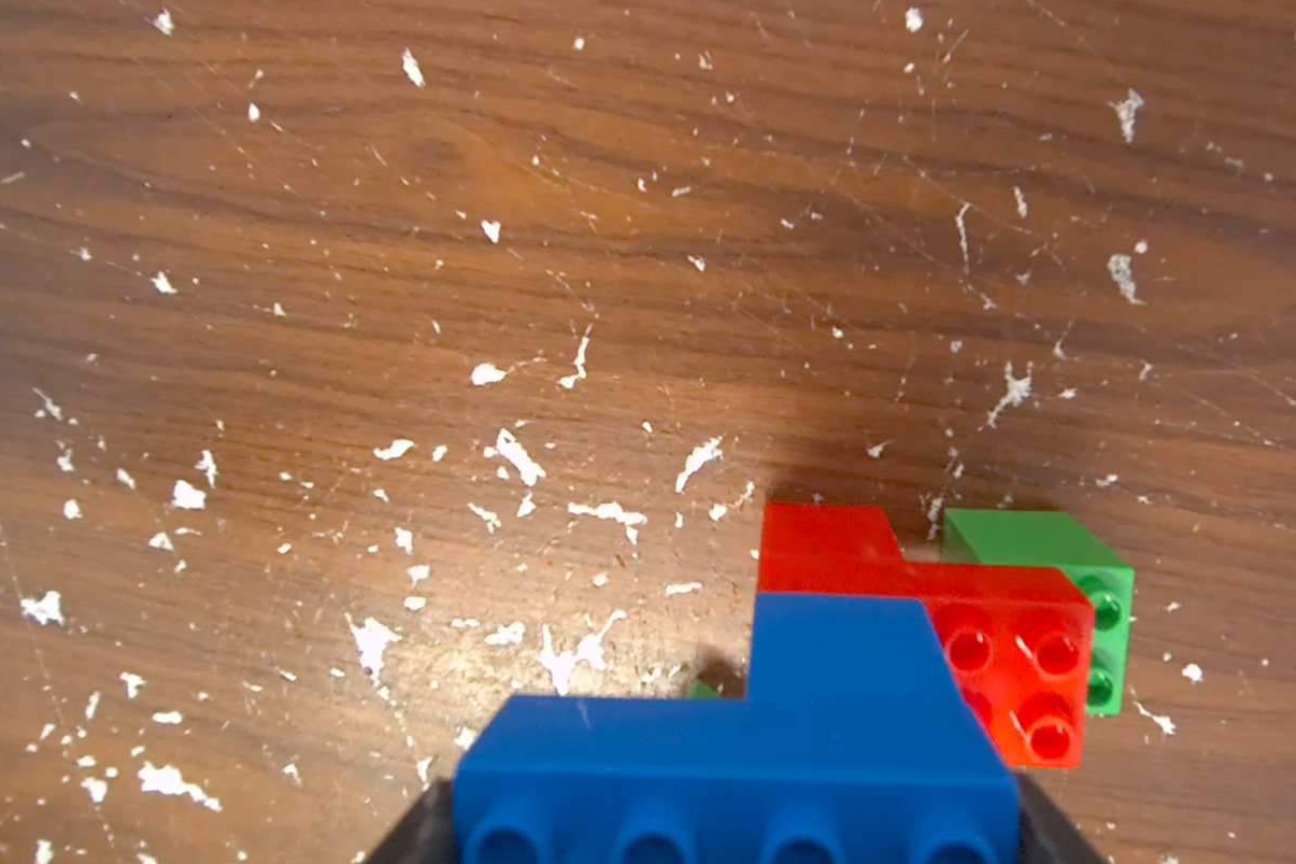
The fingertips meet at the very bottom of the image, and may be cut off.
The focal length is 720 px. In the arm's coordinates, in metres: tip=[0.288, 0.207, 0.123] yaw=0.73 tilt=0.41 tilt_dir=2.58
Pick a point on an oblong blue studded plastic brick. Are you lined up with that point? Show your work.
Oblong blue studded plastic brick: pixel (655, 836)
Where the gripper would land: (714, 827)
Error right in the picture: about -0.005 m
Error up in the picture: about 0.010 m
Picture right, in the arm's axes = (cos(yaw), sin(yaw)) = (cos(0.73), sin(0.73)) = (0.745, 0.667)
Picture up, in the arm's axes = (-sin(yaw), cos(yaw)) = (-0.667, 0.745)
Move = error right * picture right + error up * picture up = -0.005 * (0.745, 0.667) + 0.010 * (-0.667, 0.745) = (-0.010, 0.004) m
Target = tip + move = (0.288, 0.207) + (-0.010, 0.004) = (0.278, 0.211) m
Distance to move = sqrt((-0.010)^2 + 0.004^2) = 0.011 m
Lined up (within 0.02 m)? 0.011 < 0.02, so yes
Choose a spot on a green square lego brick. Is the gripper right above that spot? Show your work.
Green square lego brick: pixel (985, 536)
Where the gripper would land: (714, 827)
Error right in the picture: about 0.056 m
Error up in the picture: about 0.017 m
Picture right, in the arm's axes = (cos(yaw), sin(yaw)) = (cos(0.73), sin(0.73)) = (0.745, 0.667)
Picture up, in the arm's axes = (-sin(yaw), cos(yaw)) = (-0.667, 0.745)
Move = error right * picture right + error up * picture up = 0.056 * (0.745, 0.667) + 0.017 * (-0.667, 0.745) = (0.030, 0.050) m
Target = tip + move = (0.288, 0.207) + (0.030, 0.050) = (0.318, 0.257) m
Distance to move = sqrt(0.030^2 + 0.050^2) = 0.058 m
Lined up (within 0.02 m)? 0.058 >= 0.02, so no
